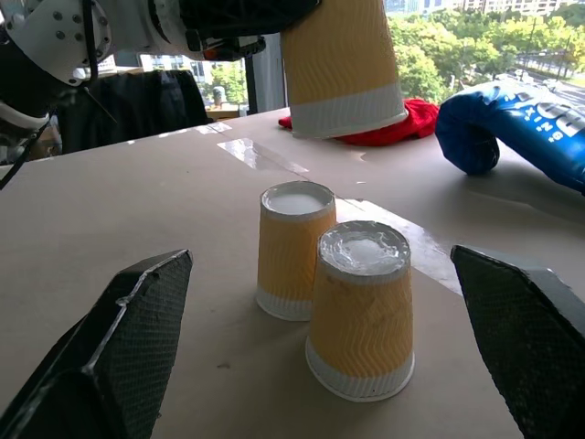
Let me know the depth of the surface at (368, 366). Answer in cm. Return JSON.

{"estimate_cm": 19.4}

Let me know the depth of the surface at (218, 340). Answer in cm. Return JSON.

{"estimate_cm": 24.1}

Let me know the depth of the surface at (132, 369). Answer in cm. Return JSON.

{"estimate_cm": 6.6}

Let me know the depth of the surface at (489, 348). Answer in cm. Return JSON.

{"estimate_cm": 8.1}

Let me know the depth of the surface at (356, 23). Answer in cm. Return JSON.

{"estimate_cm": 19.9}

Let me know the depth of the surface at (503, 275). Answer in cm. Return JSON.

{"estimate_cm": 7.8}

